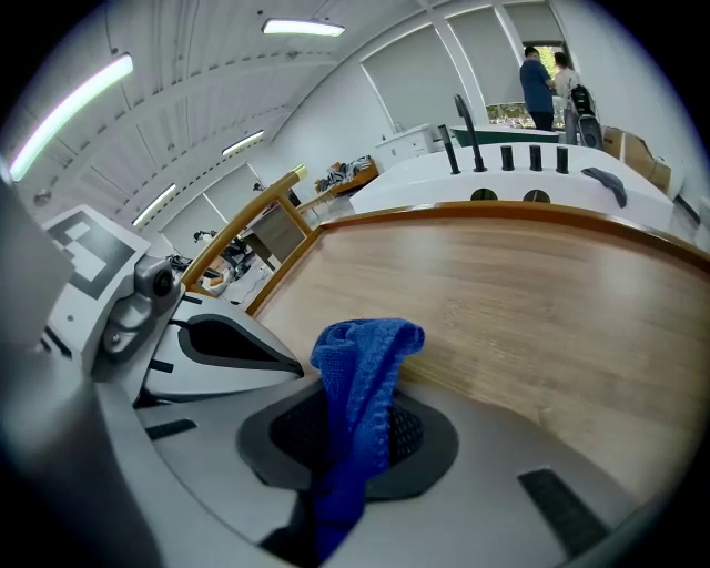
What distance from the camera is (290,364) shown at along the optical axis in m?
0.122

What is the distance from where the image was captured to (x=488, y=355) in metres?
0.081

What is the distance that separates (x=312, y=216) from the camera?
3900mm

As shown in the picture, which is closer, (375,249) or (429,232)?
(429,232)

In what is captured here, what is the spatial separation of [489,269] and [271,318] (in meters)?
0.272

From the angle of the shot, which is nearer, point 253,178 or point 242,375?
point 242,375

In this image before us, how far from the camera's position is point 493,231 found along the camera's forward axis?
12.9cm

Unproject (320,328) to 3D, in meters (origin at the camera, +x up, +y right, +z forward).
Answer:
(-0.036, -0.032, 0.172)

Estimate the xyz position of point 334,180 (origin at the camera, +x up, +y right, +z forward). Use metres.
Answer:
(2.866, -0.414, 3.767)

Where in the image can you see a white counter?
[492, 164]

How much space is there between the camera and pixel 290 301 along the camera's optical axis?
0.798ft

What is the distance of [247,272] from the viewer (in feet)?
11.488

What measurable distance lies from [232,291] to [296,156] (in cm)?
425.6

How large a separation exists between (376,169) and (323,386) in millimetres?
4460

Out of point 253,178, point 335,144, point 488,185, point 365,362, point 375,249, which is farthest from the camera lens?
point 253,178

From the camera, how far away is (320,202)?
297.9 cm

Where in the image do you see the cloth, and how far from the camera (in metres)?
(361, 372), 0.079 metres

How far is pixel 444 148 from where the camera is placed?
2.346 metres

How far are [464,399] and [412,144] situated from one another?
3.603 meters
